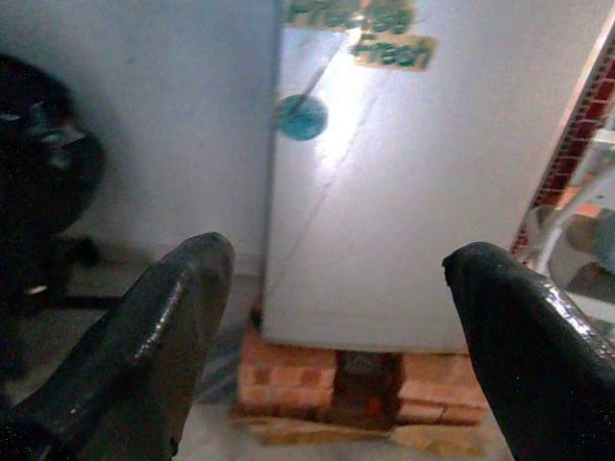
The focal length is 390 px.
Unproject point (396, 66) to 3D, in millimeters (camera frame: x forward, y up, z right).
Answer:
(519, 217, 120)

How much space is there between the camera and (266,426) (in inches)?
32.84

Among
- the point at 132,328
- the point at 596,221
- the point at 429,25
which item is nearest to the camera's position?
the point at 132,328

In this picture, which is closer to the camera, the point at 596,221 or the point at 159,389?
the point at 159,389

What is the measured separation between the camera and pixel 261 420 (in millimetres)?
832

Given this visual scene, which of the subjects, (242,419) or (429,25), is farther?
(242,419)

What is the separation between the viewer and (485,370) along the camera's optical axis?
0.082 meters

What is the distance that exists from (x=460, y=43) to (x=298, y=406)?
0.763 meters

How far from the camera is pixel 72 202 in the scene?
84.6 cm

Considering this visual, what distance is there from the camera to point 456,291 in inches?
3.83

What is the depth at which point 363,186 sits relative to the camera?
2.026ft

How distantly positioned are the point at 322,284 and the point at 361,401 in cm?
38.8

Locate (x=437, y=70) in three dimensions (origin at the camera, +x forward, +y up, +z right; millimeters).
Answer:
(522, 213, 177)

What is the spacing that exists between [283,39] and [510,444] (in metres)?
0.524

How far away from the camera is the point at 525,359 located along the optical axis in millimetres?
70

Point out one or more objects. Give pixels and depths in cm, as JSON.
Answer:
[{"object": "round blue magnet", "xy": [301, 116], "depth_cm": 55.8}]

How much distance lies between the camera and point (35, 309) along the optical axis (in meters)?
0.811

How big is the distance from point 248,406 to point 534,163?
742mm
